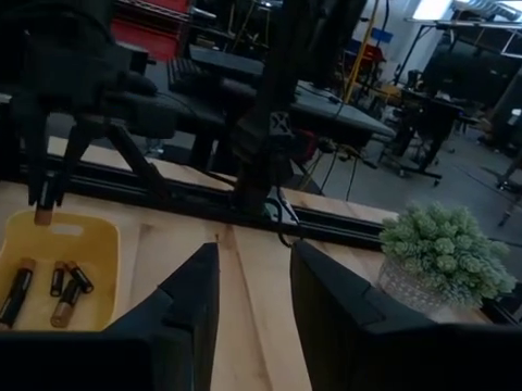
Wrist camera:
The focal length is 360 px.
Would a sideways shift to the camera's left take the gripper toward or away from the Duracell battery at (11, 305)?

toward

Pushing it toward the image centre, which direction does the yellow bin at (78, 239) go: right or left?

right

